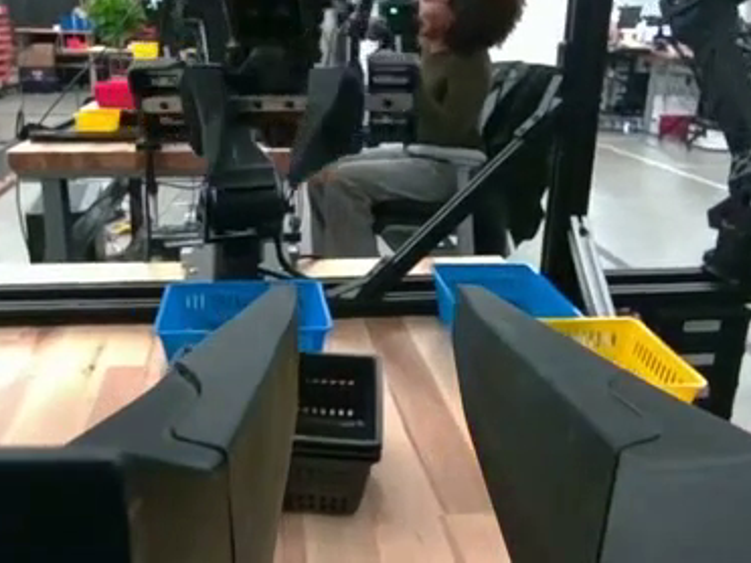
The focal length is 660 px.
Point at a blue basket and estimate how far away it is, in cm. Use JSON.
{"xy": [197, 302], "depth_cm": 65.3}
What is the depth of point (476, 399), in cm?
9.1
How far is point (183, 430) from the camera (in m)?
0.060
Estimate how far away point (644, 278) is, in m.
0.797
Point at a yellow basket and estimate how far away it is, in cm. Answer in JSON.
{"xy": [620, 339], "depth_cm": 58.2}
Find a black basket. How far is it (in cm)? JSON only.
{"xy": [343, 424], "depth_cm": 46.5}
